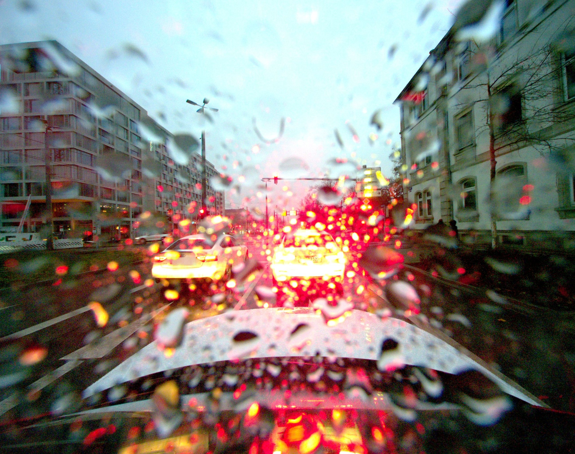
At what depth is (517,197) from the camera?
902 centimetres

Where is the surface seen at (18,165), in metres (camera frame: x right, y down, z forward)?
(-50.82, -11.04, 39.99)

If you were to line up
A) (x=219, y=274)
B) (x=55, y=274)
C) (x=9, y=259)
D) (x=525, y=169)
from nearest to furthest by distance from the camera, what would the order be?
(x=219, y=274) < (x=55, y=274) < (x=525, y=169) < (x=9, y=259)

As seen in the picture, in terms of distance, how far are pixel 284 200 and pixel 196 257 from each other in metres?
64.5

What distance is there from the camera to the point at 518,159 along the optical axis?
30.2 ft

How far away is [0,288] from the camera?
5.44 metres

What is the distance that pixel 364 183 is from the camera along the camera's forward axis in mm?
16245

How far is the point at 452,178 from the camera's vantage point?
13027mm

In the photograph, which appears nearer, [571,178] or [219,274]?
[219,274]

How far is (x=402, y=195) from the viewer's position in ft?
50.9

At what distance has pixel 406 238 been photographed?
716 inches

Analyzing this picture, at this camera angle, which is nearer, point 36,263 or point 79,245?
point 36,263

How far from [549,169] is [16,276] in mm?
19664

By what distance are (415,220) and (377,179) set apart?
4.55 meters

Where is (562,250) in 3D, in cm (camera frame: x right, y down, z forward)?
(976, 89, 774)

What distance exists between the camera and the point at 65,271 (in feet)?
26.1

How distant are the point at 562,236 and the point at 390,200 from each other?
8.74m

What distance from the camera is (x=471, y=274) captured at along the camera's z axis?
5.60m

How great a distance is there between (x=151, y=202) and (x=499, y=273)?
69687 mm

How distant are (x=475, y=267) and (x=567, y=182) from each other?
6041mm

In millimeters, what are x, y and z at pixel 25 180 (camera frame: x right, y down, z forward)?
(-49599, -8401, 40045)

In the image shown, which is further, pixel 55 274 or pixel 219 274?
pixel 55 274

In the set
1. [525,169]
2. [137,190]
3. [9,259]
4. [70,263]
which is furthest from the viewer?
[137,190]
